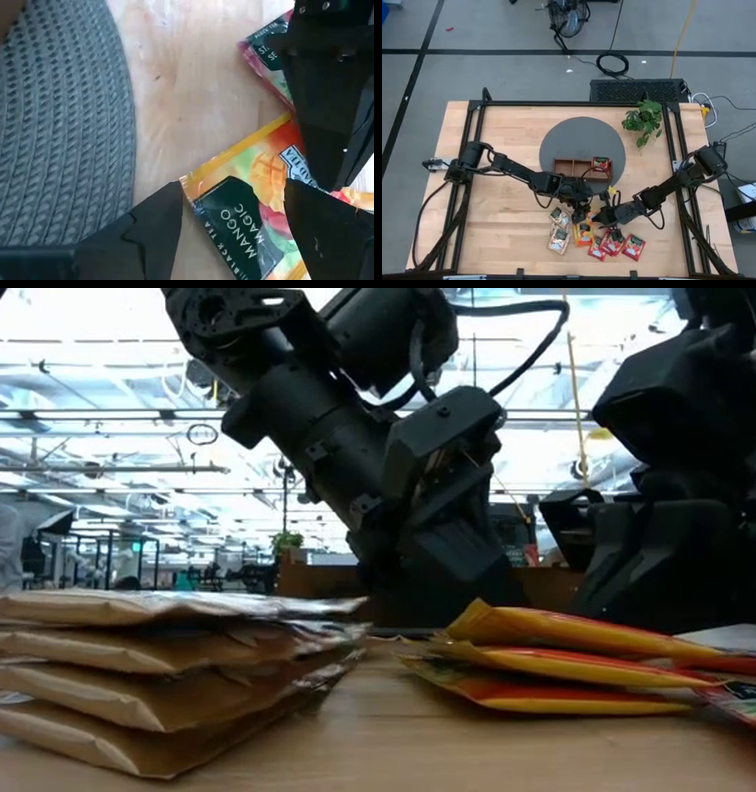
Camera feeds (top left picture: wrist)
The camera depth at pixel 83,21 is 100 mm.
The segment joining pixel 62,84 and pixel 0,135 has a length of 25 mm.
Pixel 169,212 lies at roughly 83 mm from the camera.
In camera coordinates, pixel 43,149 has a depth of 85 mm.
The photo places pixel 184,260 at a depth of 89 mm.
The camera sees pixel 354,235 at a depth of 59 mm.
